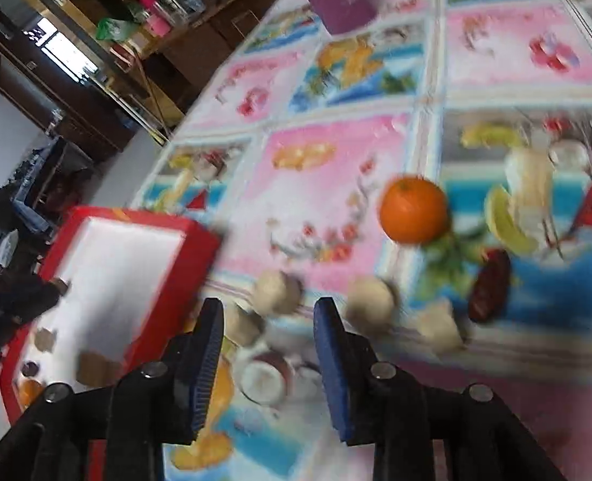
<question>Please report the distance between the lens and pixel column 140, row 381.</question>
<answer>Approximately 7 centimetres</answer>
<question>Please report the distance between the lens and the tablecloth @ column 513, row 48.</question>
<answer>Approximately 18 centimetres</answer>
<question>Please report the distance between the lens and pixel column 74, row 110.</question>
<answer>Approximately 283 centimetres</answer>
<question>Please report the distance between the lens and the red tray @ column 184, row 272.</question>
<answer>Approximately 21 centimetres</answer>
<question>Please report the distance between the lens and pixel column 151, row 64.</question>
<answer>Approximately 166 centimetres</answer>
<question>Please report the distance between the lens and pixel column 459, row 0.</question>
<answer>Approximately 24 centimetres</answer>
